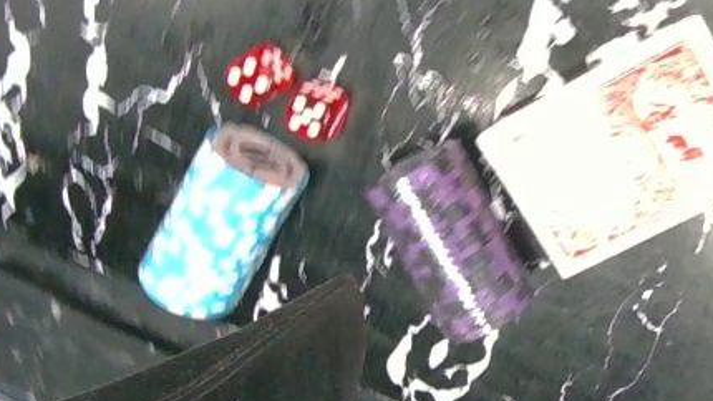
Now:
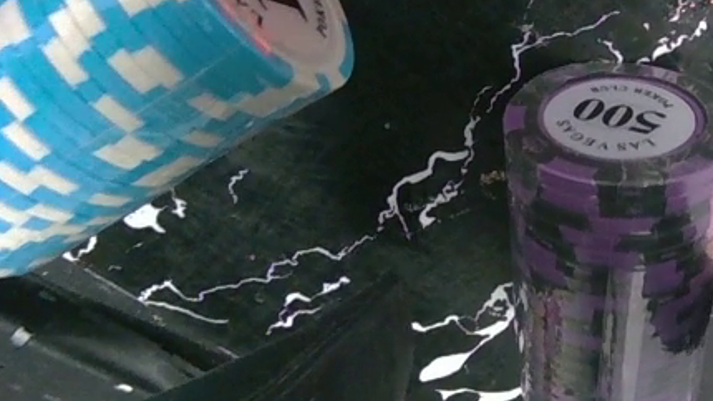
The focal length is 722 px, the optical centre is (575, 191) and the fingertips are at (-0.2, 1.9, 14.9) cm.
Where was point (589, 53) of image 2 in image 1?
[414, 148]
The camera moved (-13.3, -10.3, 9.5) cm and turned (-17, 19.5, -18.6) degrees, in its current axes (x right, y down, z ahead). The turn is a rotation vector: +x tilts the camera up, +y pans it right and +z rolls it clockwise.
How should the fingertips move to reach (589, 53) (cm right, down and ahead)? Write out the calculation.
Match in image 1: (414, 148)
Lens distortion: small
Corrected for the turn = (414, 148) rotated by (17, -19.5, 18.6) degrees = (168, -210)
Disparity in x = 168 - 589 = -421 px
Pixels from centre = 168 - 575 = -407 px
Depth = (focal length * move right - pixels from centre * move ahead) / disparity = (722 * (-13.3) - (-407) * 9.5) / (-421) = (-9602.6 - (-3866.5)) / (-421) = -5736.1 / (-421) = 13.6 cm
Right of the camera = (x - centre x) * depth / focal length = (589 - 575) * 13.6 / 722 = 0.3 cm
Down from the camera = (y - centre y) * depth / focal length = (53 - 191) * 13.6 / 722 = -2.6 cm
Offset = (right, down, depth) - fingertips = (0.3, -2.6, 13.6) - (-0.2, 1.9, 14.9) = (0.5, -4.5, -1.3) cm
Between the fingers? no
